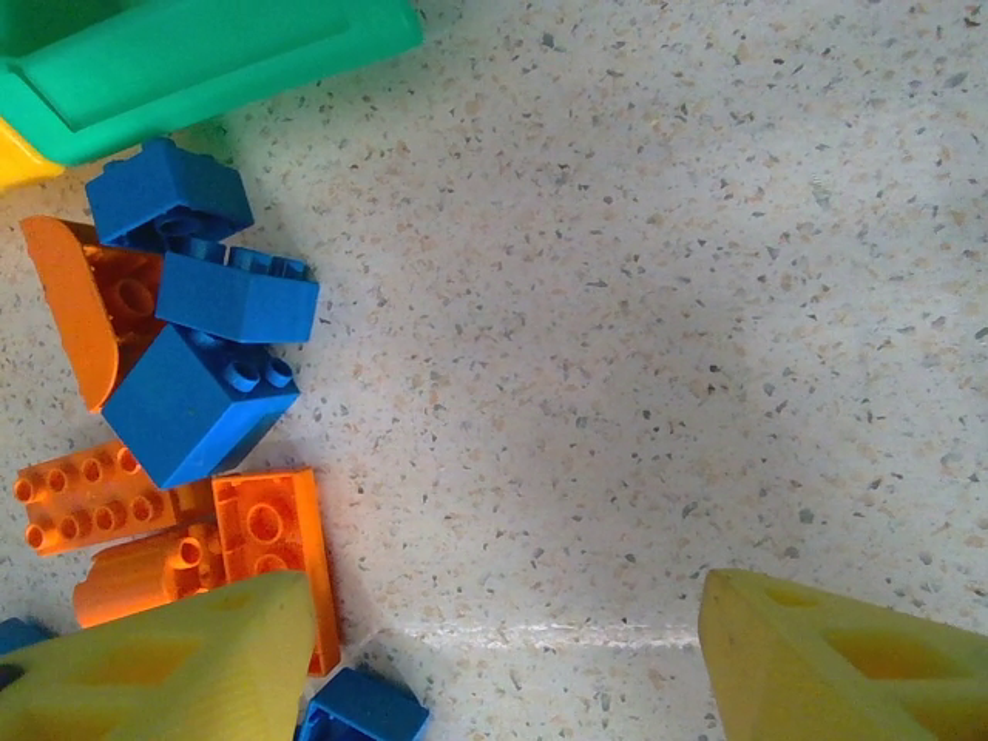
Prompt: Teleop check — nudging the hand 20 centimeters forward, would it still be short of the orange brick at x=87, y=497?
Response: no

Prompt: The small blue brick at x=162, y=196 is on the left or the right of the end effector? Use a full sentence.
Response: Relative to the gripper, the small blue brick at x=162, y=196 is on the left.

Prompt: lateral delta fingertips to the orange brick at x=87, y=497
Use a full sentence.
Response: Seen from the wrist camera, the orange brick at x=87, y=497 is offset from the fingertips by 13.6 centimeters left.

Prompt: would 16 centimeters of forward travel leave the gripper short of the small blue brick at x=162, y=196
Response: no

Prompt: wrist cam says up or down from the gripper axis for the small blue brick at x=162, y=196? Use a full sentence.
Response: In the camera picture, the jaws need to travel toward the small blue brick at x=162, y=196 by going up.

